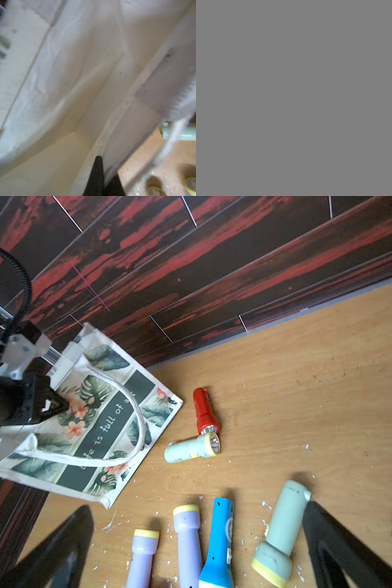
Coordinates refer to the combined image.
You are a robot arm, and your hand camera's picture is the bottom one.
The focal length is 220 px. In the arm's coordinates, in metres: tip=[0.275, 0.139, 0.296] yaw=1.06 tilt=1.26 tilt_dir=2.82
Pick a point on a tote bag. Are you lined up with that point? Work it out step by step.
Tote bag: pixel (110, 414)
Spot straight below the gripper: (309, 578)
Offset right in the picture ≈ -0.282 m
Offset up in the picture ≈ 0.251 m
Picture right, in the arm's axes = (cos(yaw), sin(yaw)) = (cos(1.06), sin(1.06)) = (0.489, 0.872)
Picture up, in the arm's axes = (-sin(yaw), cos(yaw)) = (-0.872, 0.489)
Move = offset right × picture right + offset up × picture up = -0.282 × (0.489, 0.872) + 0.251 × (-0.872, 0.489) = (-0.357, -0.123) m
Target = tip + move = (0.275, 0.139) + (-0.357, -0.123) = (-0.082, 0.016) m
Length of the move = √((-0.357)² + (-0.123)²) = 0.378 m
Lined up (within 0.02 m)? 0.378 ≥ 0.02, so no
